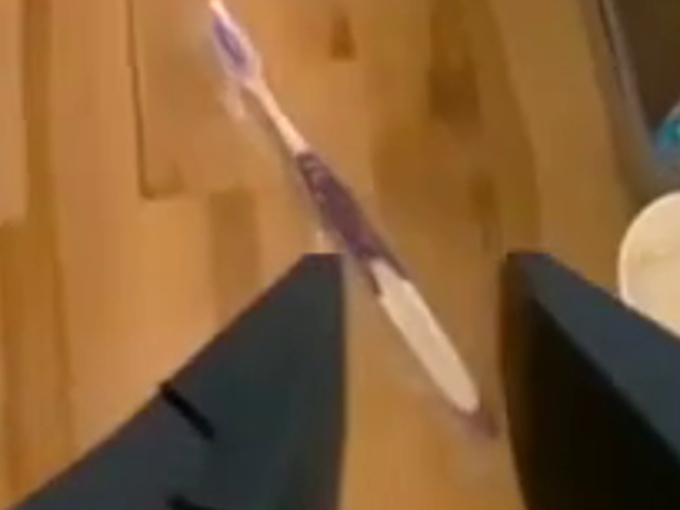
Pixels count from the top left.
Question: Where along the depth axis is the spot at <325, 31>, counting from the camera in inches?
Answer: The camera is 16.3 in from the spot at <325, 31>.

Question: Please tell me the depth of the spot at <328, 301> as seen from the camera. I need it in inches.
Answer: Around 3.6 in.

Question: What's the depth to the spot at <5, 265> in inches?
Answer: About 16.1 in from the camera.

